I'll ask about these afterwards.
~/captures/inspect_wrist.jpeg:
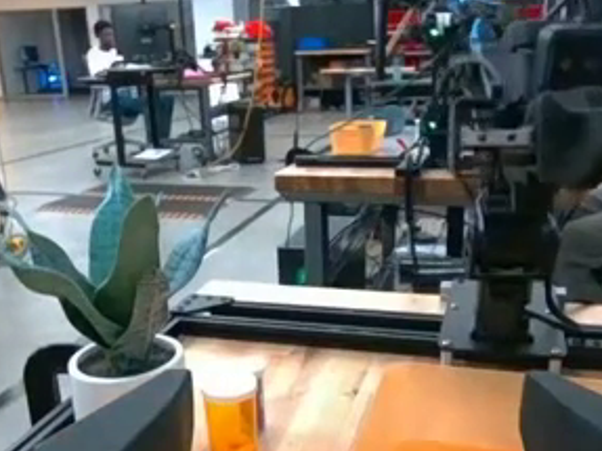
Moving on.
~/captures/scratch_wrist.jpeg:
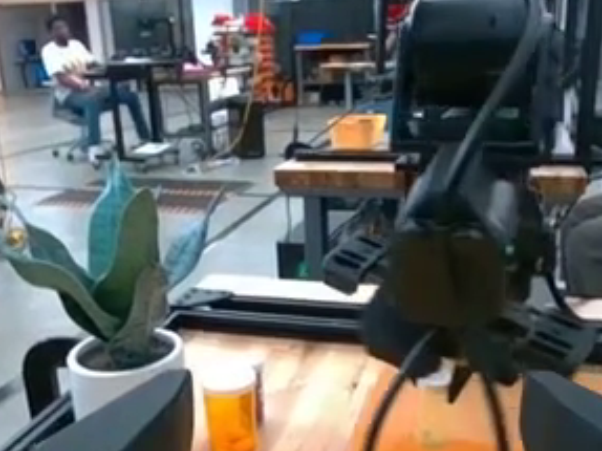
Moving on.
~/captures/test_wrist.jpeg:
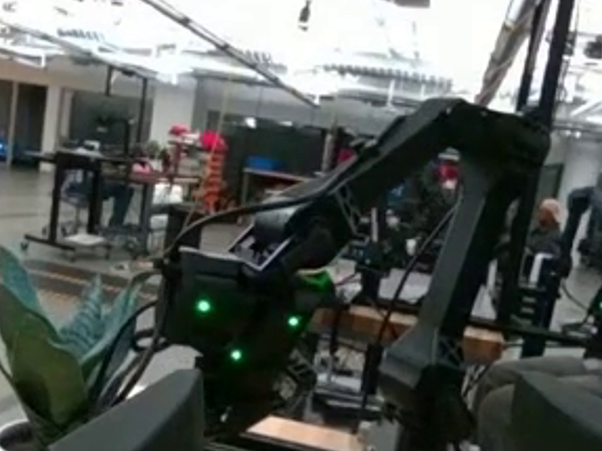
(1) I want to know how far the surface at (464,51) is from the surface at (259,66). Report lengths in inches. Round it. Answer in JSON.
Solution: {"estimate_in": 62}
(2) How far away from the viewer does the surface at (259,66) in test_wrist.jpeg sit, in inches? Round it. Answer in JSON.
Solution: {"estimate_in": 214}
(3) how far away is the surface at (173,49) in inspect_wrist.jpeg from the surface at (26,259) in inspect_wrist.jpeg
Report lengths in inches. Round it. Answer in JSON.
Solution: {"estimate_in": 208}
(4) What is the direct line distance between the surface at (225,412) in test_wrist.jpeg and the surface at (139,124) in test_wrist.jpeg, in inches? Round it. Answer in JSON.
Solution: {"estimate_in": 206}
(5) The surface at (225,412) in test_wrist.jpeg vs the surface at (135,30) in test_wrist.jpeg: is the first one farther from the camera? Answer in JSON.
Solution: {"estimate": false}
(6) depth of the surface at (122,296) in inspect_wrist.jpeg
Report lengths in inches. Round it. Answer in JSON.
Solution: {"estimate_in": 21}
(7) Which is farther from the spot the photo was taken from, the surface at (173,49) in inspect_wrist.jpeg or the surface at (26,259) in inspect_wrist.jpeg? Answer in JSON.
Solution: {"estimate": "surface at (173,49) in inspect_wrist.jpeg"}
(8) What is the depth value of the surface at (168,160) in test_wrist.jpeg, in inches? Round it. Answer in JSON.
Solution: {"estimate_in": 217}
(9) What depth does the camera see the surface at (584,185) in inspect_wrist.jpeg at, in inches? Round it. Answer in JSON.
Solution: {"estimate_in": 19}
